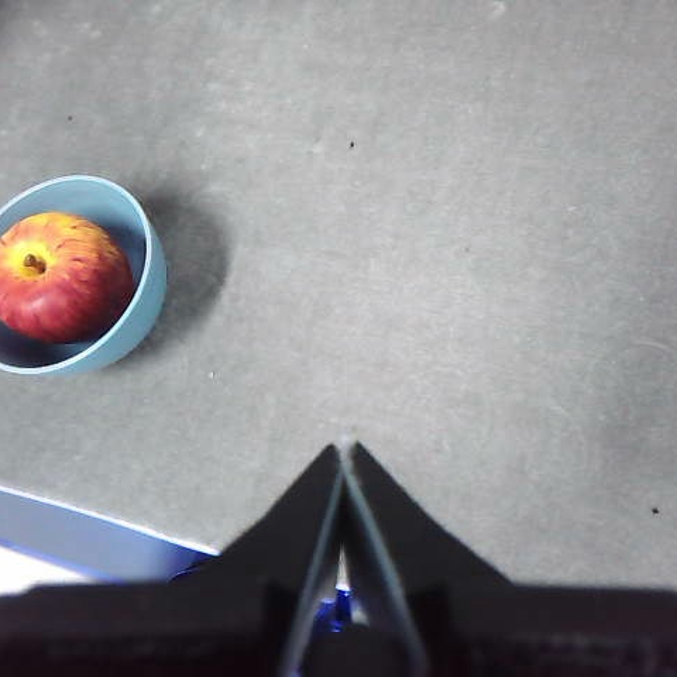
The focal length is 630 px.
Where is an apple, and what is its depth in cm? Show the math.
Location: (58, 282)
Opposite edges: (10, 326), (104, 232)
Apparent size = sqrt((104 - 10)^2 + (326 - 232)^2) = 133 px
Real size ≈ 7.2 cm
Distance = focal length * real size / apparent size = 630 * 7.2 / 133 = 34.1 cm
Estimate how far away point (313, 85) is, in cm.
42.5
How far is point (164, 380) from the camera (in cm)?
38.3
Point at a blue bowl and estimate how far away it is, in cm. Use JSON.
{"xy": [96, 198], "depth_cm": 38.3}
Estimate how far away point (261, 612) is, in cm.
5.5
